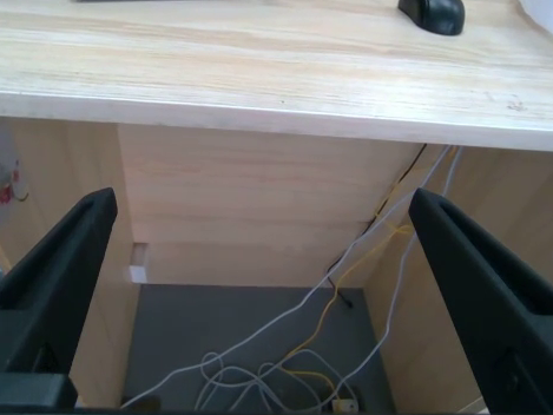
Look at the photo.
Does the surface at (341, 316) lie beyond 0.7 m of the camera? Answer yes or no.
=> yes
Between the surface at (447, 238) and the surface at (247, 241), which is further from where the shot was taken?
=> the surface at (247, 241)
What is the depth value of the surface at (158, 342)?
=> 1.038 m
